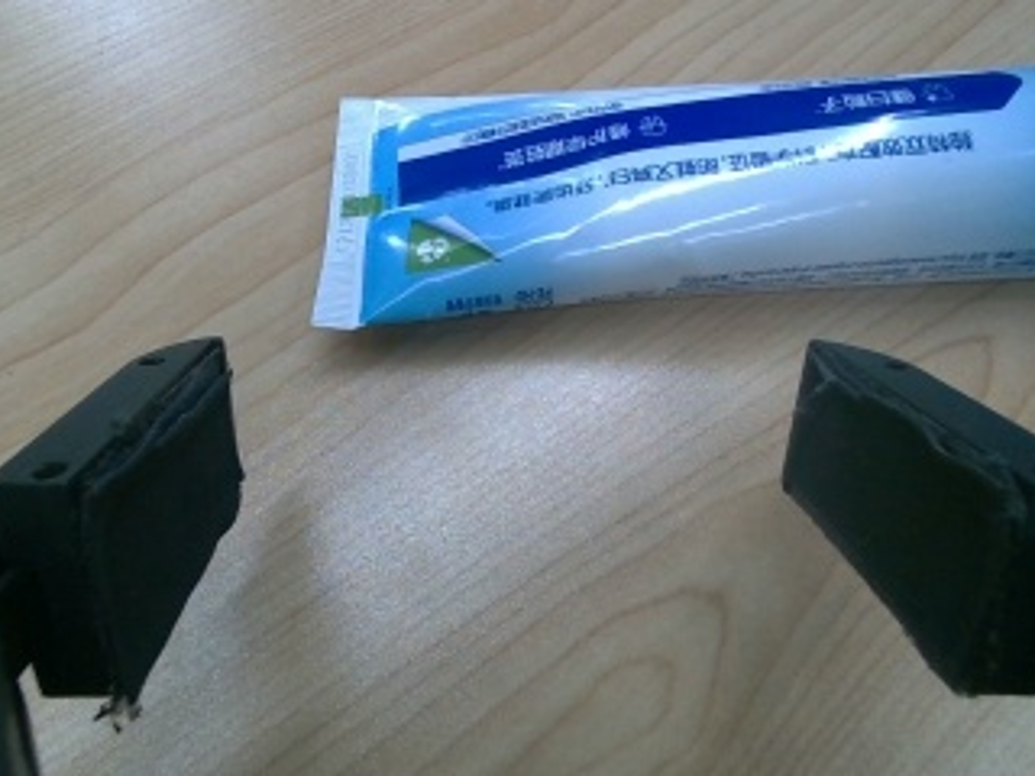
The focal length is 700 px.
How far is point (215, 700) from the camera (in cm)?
10.6
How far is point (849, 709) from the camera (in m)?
0.106
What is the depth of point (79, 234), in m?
0.145
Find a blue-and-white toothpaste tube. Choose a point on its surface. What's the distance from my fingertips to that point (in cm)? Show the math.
Where the fingertips would meet: at (531, 400), depth ≈ 11.2 cm
Blue-and-white toothpaste tube: at (538, 202), depth ≈ 12.6 cm
Ahead = object depth − fingertip depth = 12.6 − 11.2 = 1.4 cm
Right of the fingertips ≈ 0.3 cm
Down from the fingertips ≈ -3.5 cm
Distance = √(ahead² + right² + down²) = √(1.4² + 0.3² + (-3.5)²) = 3.8 cm
